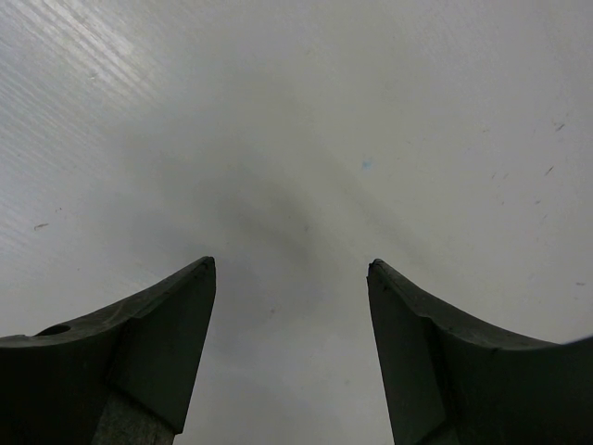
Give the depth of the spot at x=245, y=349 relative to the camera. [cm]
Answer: About 25.4 centimetres from the camera.
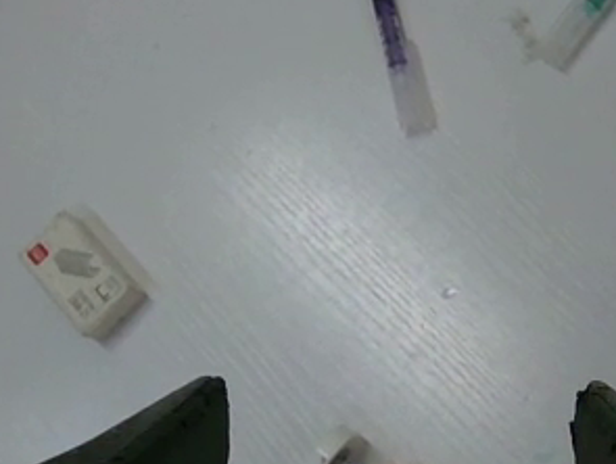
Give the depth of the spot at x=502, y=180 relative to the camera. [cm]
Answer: About 35.2 centimetres from the camera.
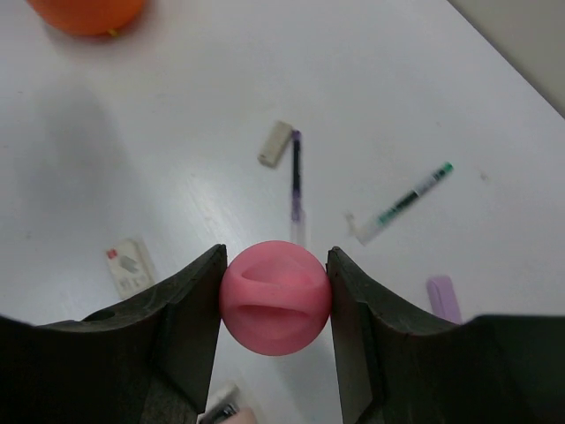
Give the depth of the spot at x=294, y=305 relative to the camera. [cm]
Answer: About 11.4 centimetres from the camera.
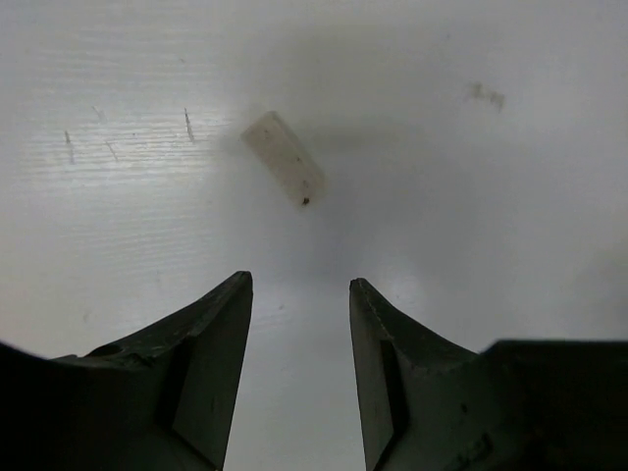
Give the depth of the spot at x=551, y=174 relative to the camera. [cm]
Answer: About 25.1 centimetres from the camera.
